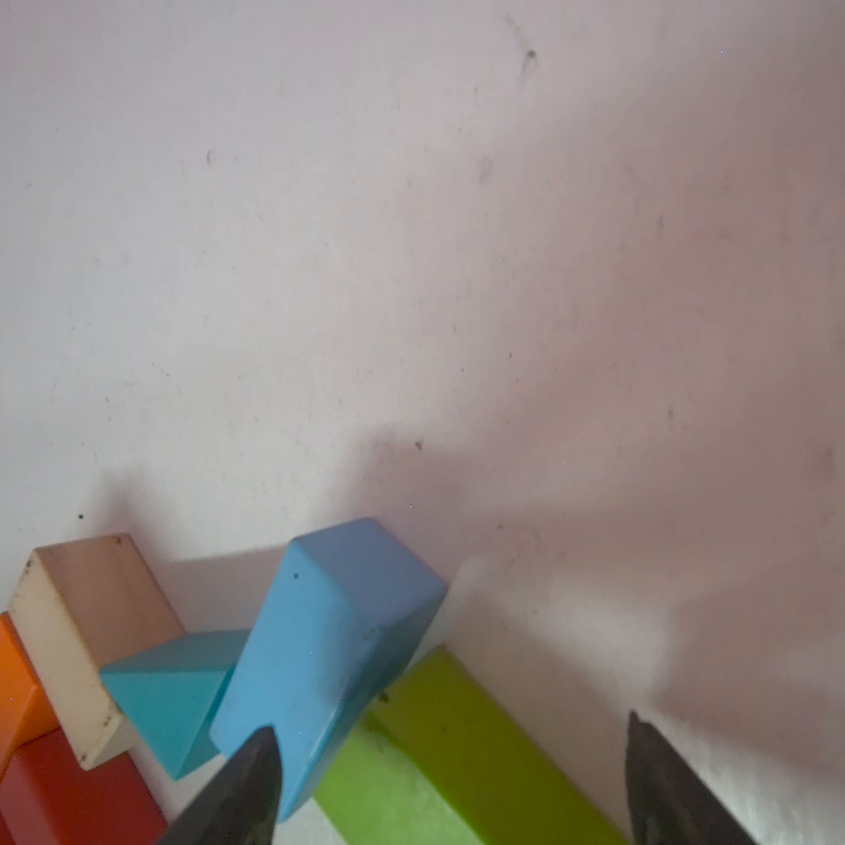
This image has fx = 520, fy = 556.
What's the spacing between the jaw tips and the light blue brick at pixel (328, 638)? Tell me briefly. -> That's about 35 mm.
